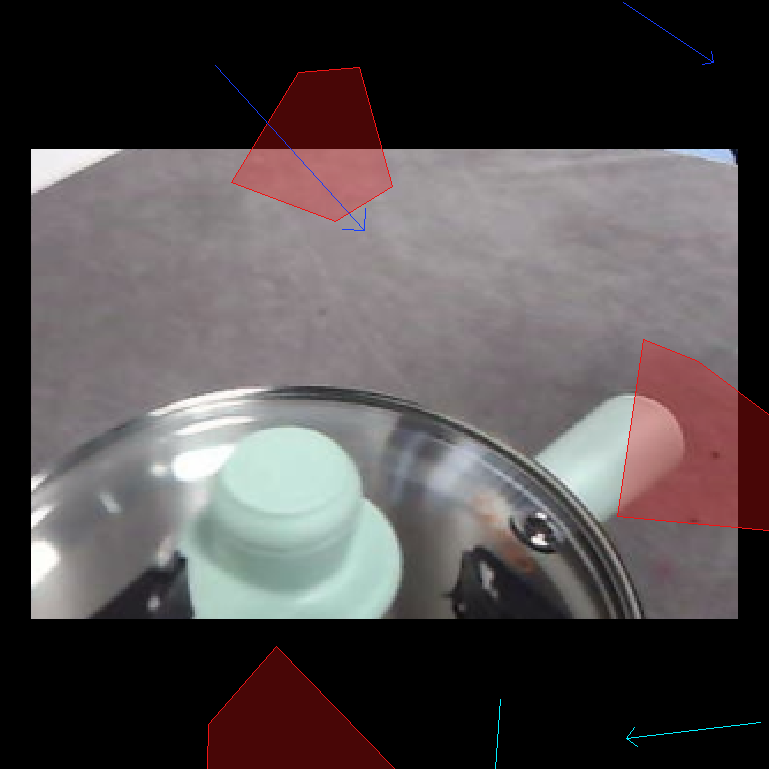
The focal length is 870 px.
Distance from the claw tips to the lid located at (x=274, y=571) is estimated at 45 millimeters.
